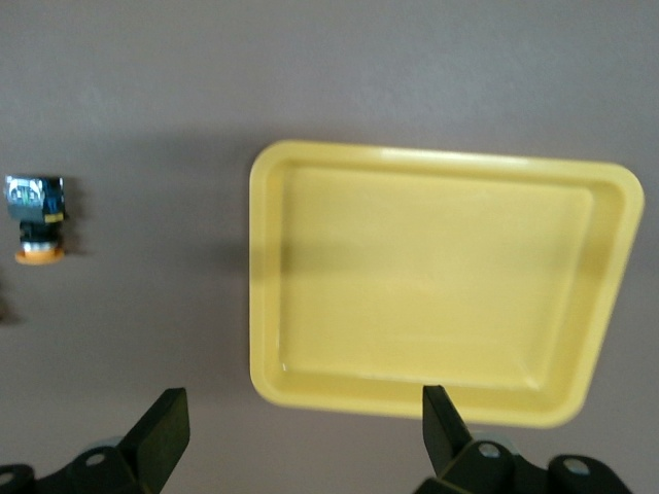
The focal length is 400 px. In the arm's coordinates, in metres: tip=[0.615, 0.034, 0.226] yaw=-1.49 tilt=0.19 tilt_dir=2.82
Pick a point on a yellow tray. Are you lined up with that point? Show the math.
Yellow tray: pixel (617, 268)
Spot straight below the gripper: (336, 241)
Offset right in the picture ~ 0.249 m
Offset up in the picture ~ -0.015 m
Picture right, in the arm's axes = (cos(yaw), sin(yaw)) = (cos(-1.49), sin(-1.49)) = (0.081, -0.997)
Picture up, in the arm's axes = (-sin(yaw), cos(yaw)) = (0.997, 0.081)
Move = offset right * picture right + offset up * picture up = 0.249 * (0.081, -0.997) + (-0.015) * (0.997, 0.081) = (0.005, -0.249) m
Goal = tip + move = (0.615, 0.034) + (0.005, -0.249) = (0.620, -0.215) m
Length of the move = sqrt(0.005**2 + (-0.249)**2) = 0.249 m
Lined up (within 0.02 m)? 0.249 >= 0.02, so no
